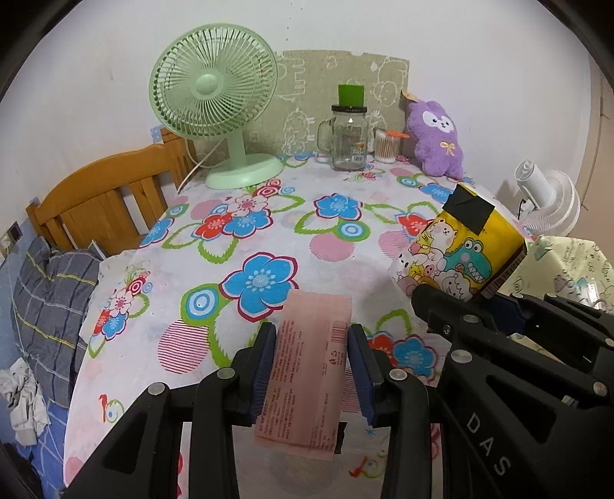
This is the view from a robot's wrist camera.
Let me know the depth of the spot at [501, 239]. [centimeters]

Around 7.9 cm.

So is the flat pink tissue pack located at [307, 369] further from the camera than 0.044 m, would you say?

Yes

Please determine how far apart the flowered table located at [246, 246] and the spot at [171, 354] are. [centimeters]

They're about 16.1 cm apart.

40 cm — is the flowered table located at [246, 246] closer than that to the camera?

Yes

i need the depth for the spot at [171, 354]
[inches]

7.2 in or so.

